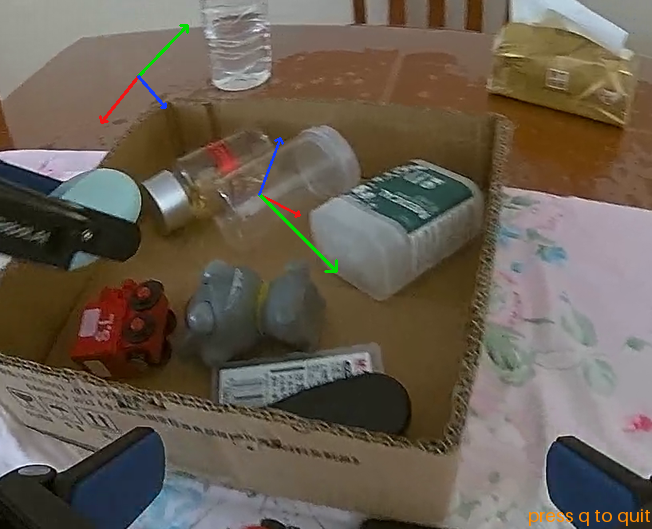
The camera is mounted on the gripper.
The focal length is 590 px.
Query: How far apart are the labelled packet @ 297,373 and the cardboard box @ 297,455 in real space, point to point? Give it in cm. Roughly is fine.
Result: 7 centimeters
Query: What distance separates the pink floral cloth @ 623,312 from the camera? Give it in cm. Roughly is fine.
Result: 33 centimeters
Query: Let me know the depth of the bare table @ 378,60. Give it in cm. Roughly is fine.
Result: 59 centimeters
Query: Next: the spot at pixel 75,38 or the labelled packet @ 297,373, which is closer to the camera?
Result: the labelled packet @ 297,373
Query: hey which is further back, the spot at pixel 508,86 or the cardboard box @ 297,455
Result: the spot at pixel 508,86
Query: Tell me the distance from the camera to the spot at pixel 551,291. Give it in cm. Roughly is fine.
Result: 34 centimeters
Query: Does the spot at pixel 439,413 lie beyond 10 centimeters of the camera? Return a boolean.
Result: true
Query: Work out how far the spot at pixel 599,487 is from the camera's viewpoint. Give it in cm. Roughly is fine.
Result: 10 centimeters
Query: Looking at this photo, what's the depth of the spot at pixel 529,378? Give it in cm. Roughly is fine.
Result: 30 centimeters
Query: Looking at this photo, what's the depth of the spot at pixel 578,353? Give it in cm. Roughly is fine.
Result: 31 centimeters
